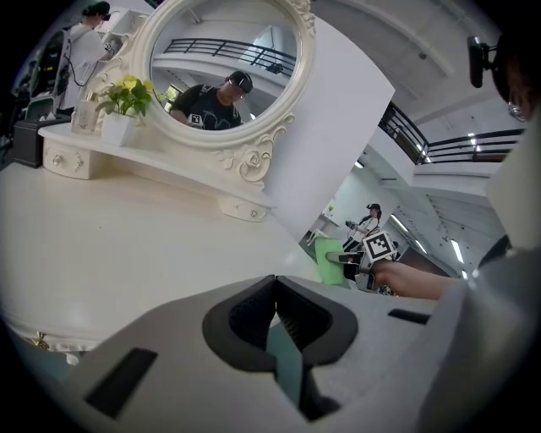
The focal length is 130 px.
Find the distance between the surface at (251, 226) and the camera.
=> around 440 mm
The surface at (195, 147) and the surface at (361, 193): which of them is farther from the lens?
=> the surface at (361, 193)
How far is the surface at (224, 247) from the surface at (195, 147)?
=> around 306 mm
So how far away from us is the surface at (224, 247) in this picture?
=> around 276 mm
